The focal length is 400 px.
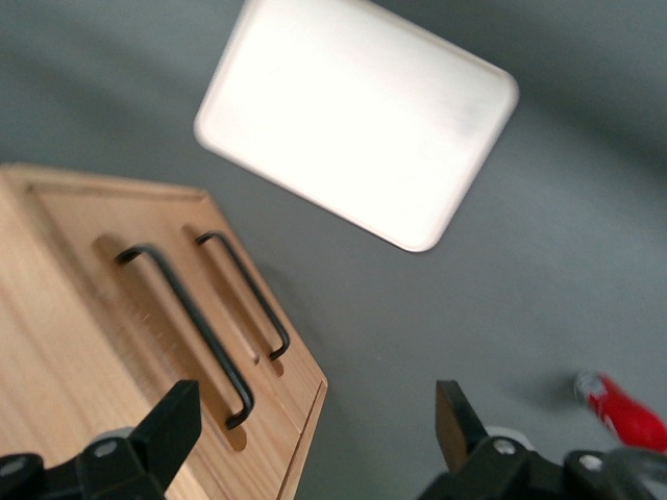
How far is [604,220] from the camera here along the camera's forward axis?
543 mm

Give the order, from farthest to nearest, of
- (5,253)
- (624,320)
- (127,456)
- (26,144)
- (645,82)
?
(26,144)
(624,320)
(645,82)
(5,253)
(127,456)

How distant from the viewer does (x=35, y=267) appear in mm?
265

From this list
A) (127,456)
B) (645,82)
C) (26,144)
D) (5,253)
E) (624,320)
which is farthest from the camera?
(26,144)

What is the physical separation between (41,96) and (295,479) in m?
0.647

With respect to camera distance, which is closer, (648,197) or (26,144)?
(648,197)

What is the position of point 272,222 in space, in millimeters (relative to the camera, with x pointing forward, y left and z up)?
(589, 96, 41)

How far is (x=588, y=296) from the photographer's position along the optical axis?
1.827ft

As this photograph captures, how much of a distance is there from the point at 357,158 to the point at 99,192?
329mm

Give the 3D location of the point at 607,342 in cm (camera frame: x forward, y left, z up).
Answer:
(56.2, -38.0, -13.0)

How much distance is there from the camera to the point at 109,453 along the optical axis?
0.096 metres

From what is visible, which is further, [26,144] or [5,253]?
[26,144]

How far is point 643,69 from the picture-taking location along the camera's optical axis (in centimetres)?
51.6

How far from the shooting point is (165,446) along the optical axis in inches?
4.50

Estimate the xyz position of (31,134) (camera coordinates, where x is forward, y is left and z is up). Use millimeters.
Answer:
(609, 469, 177)

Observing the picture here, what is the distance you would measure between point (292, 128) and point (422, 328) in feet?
1.127

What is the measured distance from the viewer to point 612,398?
1.685 ft

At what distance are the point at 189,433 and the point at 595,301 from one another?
1.936ft

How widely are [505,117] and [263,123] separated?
0.335 metres

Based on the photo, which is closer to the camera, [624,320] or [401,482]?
[624,320]

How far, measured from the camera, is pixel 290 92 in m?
0.563

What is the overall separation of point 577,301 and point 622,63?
32.1 cm

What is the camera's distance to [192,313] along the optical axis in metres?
0.330
